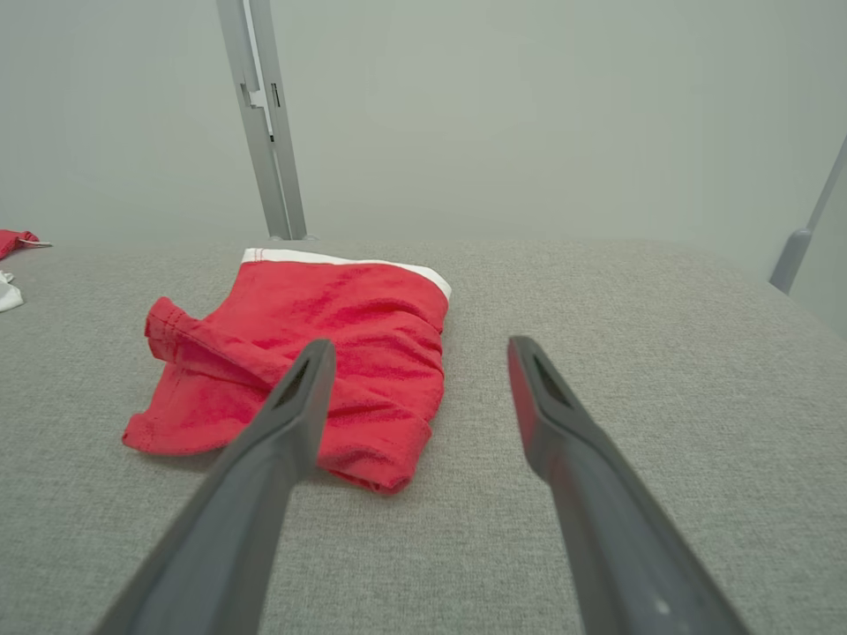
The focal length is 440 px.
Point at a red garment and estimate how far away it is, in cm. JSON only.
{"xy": [371, 305], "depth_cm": 28.2}
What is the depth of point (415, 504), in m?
0.211
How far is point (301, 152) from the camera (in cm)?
76.0
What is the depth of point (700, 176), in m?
0.753
